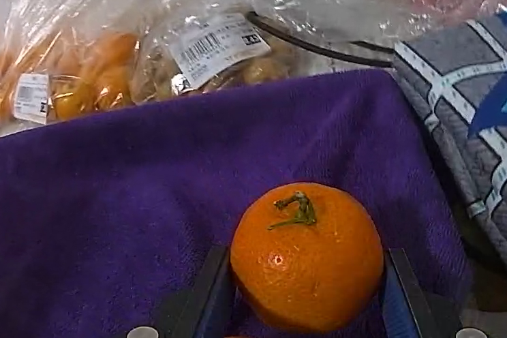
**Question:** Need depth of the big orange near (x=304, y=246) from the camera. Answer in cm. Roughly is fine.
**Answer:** I'd estimate 10 cm.

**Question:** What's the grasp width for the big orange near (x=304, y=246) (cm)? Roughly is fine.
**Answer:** I'd estimate 4 cm.

